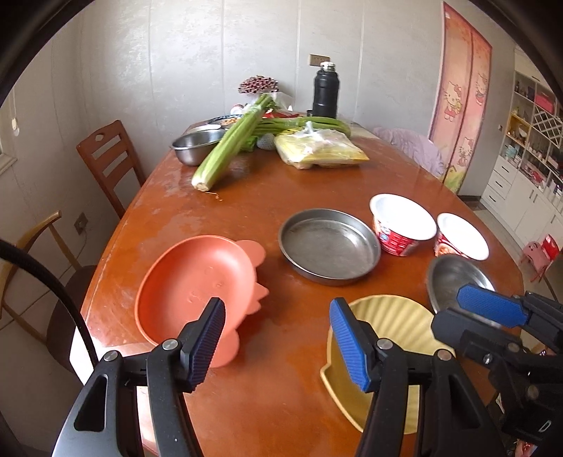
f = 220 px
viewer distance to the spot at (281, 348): 0.20 m
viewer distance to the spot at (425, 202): 0.41 m
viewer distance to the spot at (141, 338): 0.19 m
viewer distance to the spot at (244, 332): 0.21 m
